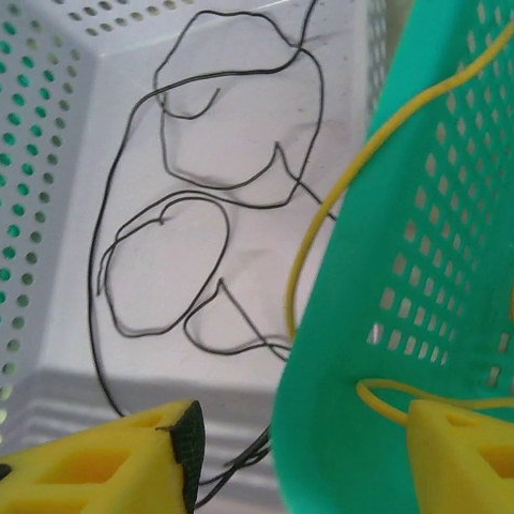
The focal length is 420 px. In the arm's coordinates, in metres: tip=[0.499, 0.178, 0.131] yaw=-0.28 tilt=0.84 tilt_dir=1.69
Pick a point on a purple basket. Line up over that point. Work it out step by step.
Purple basket: pixel (23, 160)
Going straight down, the gripper lands at: (327, 417)
Offset right in the image ~ -0.233 m
Offset up in the image ~ 0.156 m
Image right, in the arm's axes = (cos(yaw), sin(yaw)) = (cos(-0.28), sin(-0.28)) = (0.961, -0.276)
Image up, in the arm's axes = (-sin(yaw), cos(yaw)) = (0.276, 0.961)
Move = offset right * image right + offset up * image up = -0.233 * (0.961, -0.276) + 0.156 * (0.276, 0.961) = (-0.181, 0.214) m
Goal = tip + move = (0.499, 0.178) + (-0.181, 0.214) = (0.318, 0.392) m
Distance to move = sqrt((-0.181)**2 + 0.214**2) = 0.280 m
Already lined up (within 0.02 m)? 0.280 >= 0.02, so no
